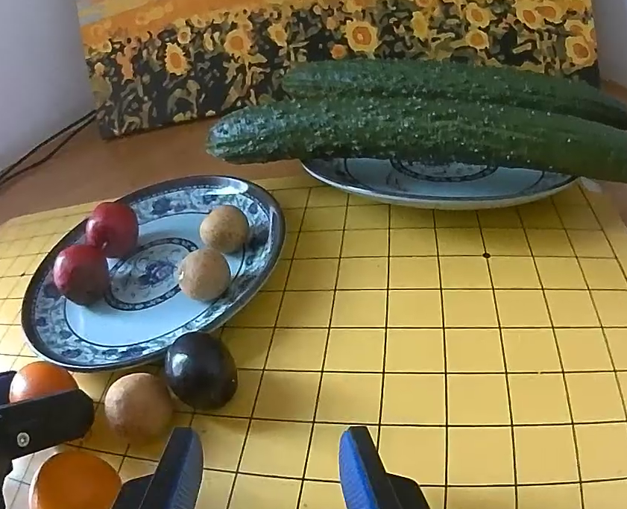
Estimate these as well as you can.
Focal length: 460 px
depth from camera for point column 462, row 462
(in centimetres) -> 13.3 cm.
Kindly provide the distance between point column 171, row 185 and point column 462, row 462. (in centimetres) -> 23.3 cm.
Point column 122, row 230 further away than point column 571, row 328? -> Yes.
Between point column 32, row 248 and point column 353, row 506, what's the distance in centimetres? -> 30.1 cm.
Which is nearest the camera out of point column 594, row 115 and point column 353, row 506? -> Point column 353, row 506.
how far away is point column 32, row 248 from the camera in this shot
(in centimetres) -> 29.2 cm.
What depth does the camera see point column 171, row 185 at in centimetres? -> 28.2 cm.
